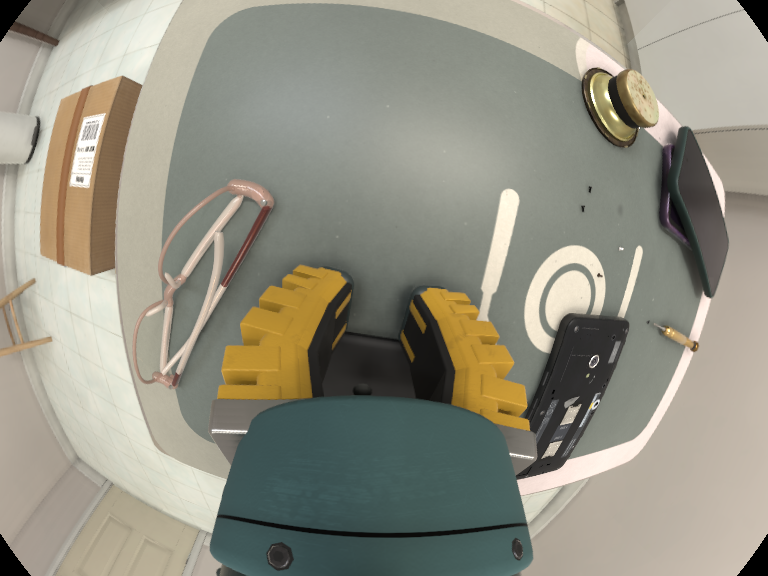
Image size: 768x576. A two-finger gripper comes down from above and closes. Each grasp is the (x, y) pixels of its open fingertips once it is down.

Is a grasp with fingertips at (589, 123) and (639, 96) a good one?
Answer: Yes

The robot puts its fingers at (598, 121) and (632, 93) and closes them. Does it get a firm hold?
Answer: Yes

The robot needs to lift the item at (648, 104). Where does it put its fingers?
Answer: [[605, 61], [635, 155]]

